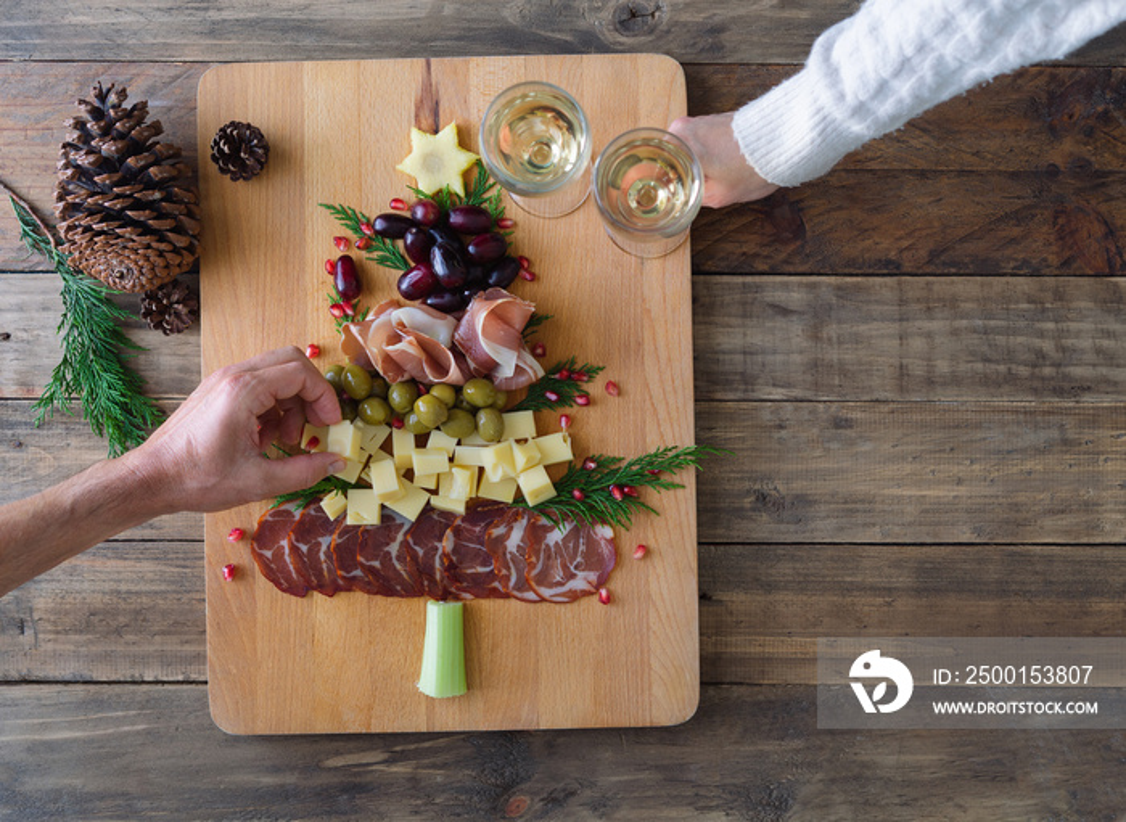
Input: distance from camera to the cured ham slice at (x=279, y=549)? Roughly is fine.
Output: 24 inches
Input: What depth would a depth sensor at the camera report for the wine glass at (x=538, y=148)? Roughly is fine.
Output: 23 inches
Input: Estimate the distance from the camera to the cheese star. Roughly is fine.
Output: 24 inches
Input: camera to the pine cone at (x=124, y=197) distance pls
Roughly is fine.
Output: 23 inches
Input: Calculate the distance from the cheese star at (x=438, y=160) to the cured ham slice at (x=279, y=549). Roughly is fine.
Output: 10 inches
Input: Depth of the cured meat slice at (x=472, y=554) from the viewer? Roughly is fine.
Output: 24 inches
Input: Quick one: how much further out is point (x=964, y=380) than point (x=909, y=42)? Roughly is fine.
Output: 5 inches
